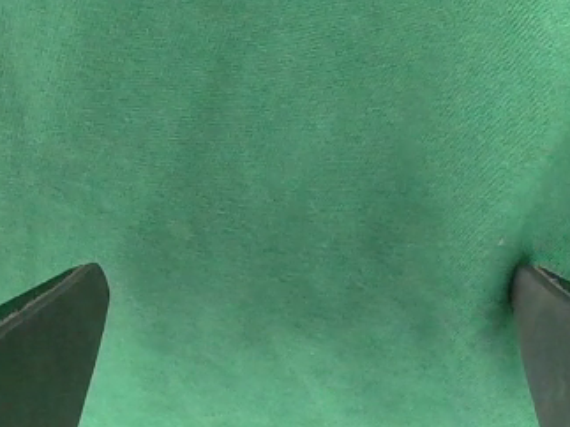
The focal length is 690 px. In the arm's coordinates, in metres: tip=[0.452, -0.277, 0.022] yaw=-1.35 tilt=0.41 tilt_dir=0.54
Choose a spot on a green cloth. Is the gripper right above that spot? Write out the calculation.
Green cloth: at (299, 48)
Going straight down, the gripper lands at: (290, 265)
Error right in the picture ≈ 0.002 m
Error up in the picture ≈ 0.050 m
Picture right, in the arm's axes = (cos(yaw), sin(yaw)) = (cos(-1.35), sin(-1.35)) = (0.219, -0.976)
Picture up, in the arm's axes = (-sin(yaw), cos(yaw)) = (0.976, 0.219)
Move = error right × picture right + error up × picture up = 0.002 × (0.219, -0.976) + 0.050 × (0.976, 0.219) = (0.049, 0.009) m
Goal = tip + move = (0.452, -0.277) + (0.049, 0.009) = (0.501, -0.268) m
Distance to move = √(0.049² + 0.009²) = 0.050 m
Lined up (within 0.02 m)? 0.050 ≥ 0.02, so no
